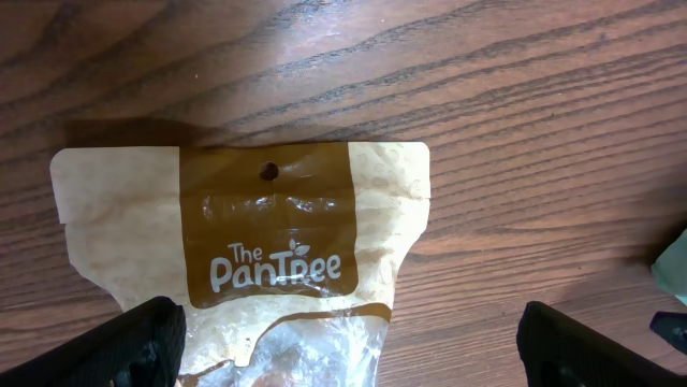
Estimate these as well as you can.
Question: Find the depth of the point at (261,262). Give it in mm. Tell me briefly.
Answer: 139 mm.

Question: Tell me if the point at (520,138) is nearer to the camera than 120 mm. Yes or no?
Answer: No.

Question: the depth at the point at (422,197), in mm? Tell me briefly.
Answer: Approximately 170 mm.

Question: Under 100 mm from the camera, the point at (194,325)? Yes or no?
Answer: No.

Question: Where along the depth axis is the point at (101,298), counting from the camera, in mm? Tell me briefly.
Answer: 165 mm, roughly.

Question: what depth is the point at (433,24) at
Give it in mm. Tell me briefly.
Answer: Approximately 148 mm.

